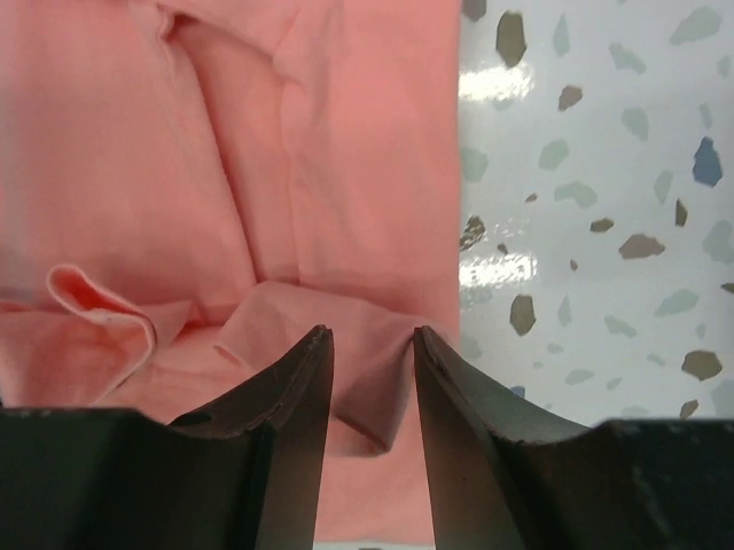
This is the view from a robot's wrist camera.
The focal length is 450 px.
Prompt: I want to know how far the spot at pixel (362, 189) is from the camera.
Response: about 19.4 cm

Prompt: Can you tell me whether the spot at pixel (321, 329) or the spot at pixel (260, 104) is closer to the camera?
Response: the spot at pixel (321, 329)

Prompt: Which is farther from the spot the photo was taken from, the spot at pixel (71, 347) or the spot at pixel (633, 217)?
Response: the spot at pixel (633, 217)

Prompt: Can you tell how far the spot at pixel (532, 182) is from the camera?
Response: about 19.7 cm

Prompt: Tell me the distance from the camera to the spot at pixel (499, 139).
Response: about 19.1 cm

